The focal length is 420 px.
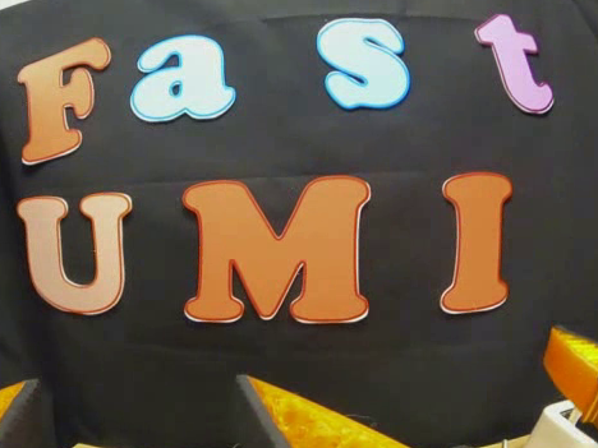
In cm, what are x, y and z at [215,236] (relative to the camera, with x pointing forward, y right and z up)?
(79.4, -16.5, -2.9)

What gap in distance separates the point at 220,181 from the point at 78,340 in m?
0.546

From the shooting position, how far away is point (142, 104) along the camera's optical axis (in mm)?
820

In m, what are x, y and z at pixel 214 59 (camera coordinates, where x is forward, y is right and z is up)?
(0.813, -0.160, 0.406)

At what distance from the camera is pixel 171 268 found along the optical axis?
0.806 m

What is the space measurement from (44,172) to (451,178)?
92.5cm

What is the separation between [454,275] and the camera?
769mm

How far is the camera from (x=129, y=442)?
0.820 meters

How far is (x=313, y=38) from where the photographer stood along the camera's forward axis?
2.622ft

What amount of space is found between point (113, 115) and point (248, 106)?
319mm

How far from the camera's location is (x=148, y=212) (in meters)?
0.811

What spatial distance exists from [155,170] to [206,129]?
14.7cm

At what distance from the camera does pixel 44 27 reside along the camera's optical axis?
85.7 centimetres

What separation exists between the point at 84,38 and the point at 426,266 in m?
1.000

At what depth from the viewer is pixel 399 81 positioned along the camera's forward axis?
782mm

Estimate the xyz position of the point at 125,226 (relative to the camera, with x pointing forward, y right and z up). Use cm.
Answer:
(81.5, -36.8, -0.8)

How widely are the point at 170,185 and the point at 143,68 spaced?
1.080 ft

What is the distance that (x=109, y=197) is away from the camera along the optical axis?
817 millimetres
